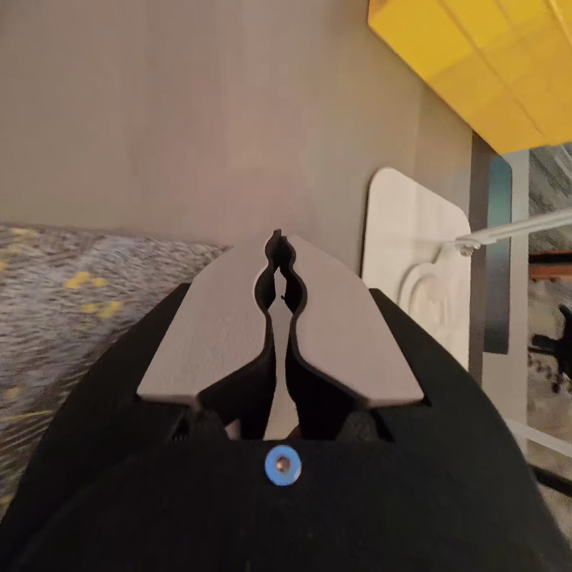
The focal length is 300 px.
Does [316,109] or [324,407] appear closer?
[324,407]

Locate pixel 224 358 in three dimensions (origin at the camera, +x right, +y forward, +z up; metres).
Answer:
(-0.015, 0.073, -0.017)

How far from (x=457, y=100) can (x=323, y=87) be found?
0.593 ft

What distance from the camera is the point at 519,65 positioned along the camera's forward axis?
23.9cm

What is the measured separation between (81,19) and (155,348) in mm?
154

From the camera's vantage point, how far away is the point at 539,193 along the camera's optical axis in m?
2.509

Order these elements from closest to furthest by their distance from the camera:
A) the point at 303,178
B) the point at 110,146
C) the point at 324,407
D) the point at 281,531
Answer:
the point at 281,531
the point at 324,407
the point at 110,146
the point at 303,178

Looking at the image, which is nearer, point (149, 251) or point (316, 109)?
point (149, 251)

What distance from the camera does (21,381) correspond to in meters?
0.119

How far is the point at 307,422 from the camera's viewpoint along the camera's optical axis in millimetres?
193

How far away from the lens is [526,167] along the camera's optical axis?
438 millimetres

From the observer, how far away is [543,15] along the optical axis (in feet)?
0.638

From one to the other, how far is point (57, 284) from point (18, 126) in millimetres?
65

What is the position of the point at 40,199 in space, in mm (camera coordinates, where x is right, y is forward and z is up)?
(-100, 118, 36)

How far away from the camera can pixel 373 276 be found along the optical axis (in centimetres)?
23.3

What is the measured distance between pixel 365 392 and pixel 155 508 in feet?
0.141

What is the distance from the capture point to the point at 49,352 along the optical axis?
0.123m

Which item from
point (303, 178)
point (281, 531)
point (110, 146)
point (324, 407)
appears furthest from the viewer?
point (303, 178)

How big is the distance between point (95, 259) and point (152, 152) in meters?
0.058

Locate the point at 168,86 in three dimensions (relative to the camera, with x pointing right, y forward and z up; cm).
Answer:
(-6.1, 14.4, 10.3)

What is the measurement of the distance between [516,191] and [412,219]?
0.274 metres

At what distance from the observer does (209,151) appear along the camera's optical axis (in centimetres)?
15.8
